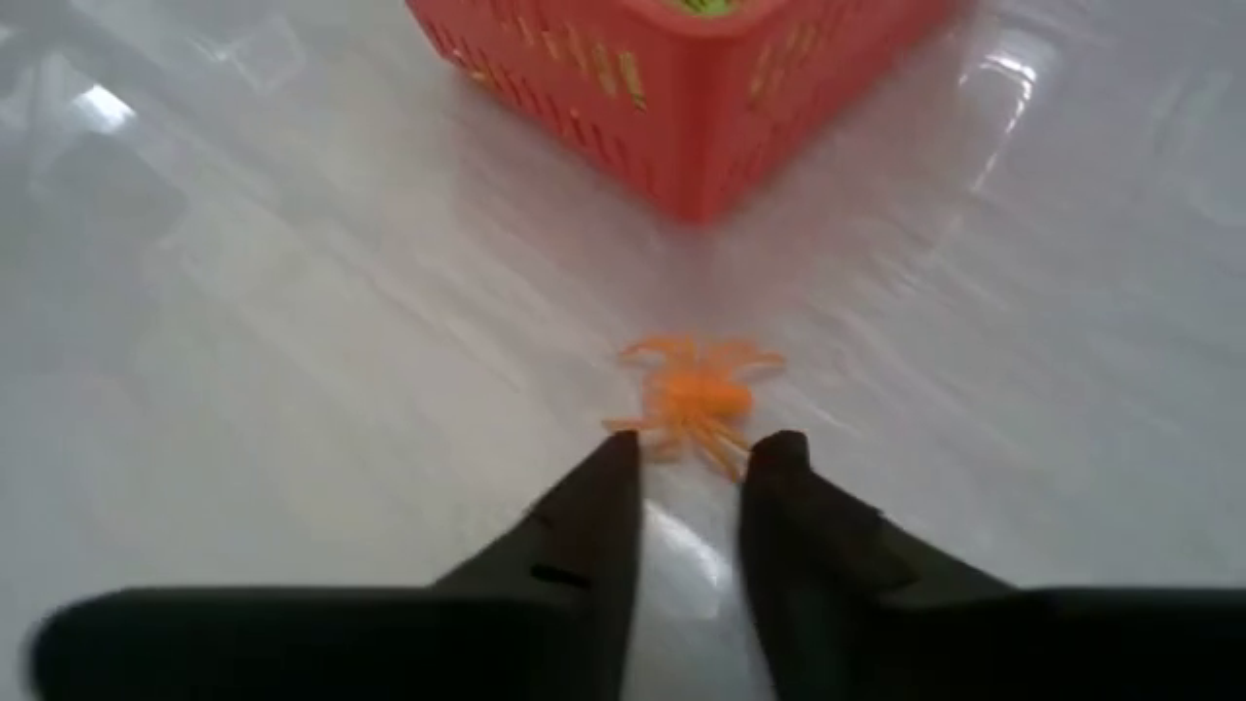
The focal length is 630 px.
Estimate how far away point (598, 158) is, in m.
0.138
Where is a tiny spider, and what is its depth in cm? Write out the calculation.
Pixel: (694, 404)
Endpoints: (673, 457), (703, 352)
Size in pixels = √((703 - 673)² + (457 - 352)²) = 109 px
Actual size ≈ 2.1 cm
Distance from the camera = focal length × actual size / size in pixels = 630 × 2.1 / 109 = 12.1 cm
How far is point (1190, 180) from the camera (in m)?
0.134
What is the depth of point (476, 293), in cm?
13.0
